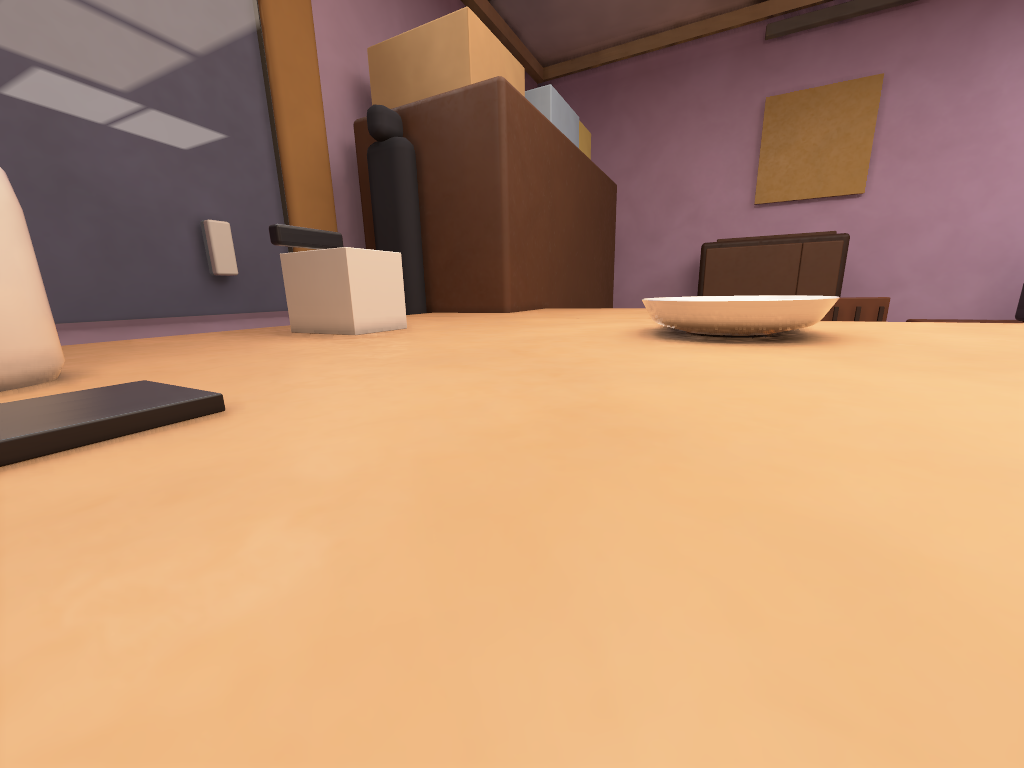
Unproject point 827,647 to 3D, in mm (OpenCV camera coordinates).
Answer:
(84, 70, 105)

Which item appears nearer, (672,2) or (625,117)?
(672,2)

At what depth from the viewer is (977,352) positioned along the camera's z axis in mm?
530

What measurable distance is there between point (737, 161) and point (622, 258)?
115.7 centimetres

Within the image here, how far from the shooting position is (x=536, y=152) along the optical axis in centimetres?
186.5

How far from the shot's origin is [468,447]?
0.246 meters

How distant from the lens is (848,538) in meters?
0.150

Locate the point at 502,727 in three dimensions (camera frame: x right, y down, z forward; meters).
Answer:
(-0.002, 0.076, 0.088)

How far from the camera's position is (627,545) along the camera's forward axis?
14.9 centimetres

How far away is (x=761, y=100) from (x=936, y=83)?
40.53 inches

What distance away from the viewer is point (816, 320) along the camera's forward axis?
684mm

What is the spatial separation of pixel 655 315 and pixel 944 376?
0.437 meters

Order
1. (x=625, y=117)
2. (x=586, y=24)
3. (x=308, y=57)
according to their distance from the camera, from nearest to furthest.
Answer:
(x=308, y=57), (x=586, y=24), (x=625, y=117)

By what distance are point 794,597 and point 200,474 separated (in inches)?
10.82

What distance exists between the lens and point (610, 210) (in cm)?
309.3

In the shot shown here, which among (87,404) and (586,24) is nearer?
(87,404)

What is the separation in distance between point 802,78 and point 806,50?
18.0 cm

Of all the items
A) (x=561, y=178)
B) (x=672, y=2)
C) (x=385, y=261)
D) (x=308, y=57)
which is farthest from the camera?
(x=672, y=2)

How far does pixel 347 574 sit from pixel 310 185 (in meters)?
2.122

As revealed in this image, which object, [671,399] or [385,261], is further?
[385,261]

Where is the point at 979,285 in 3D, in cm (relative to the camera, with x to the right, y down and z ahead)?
(329.5, -69.4, 279.5)

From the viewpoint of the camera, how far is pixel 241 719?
91mm

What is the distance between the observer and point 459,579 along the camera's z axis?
0.437ft
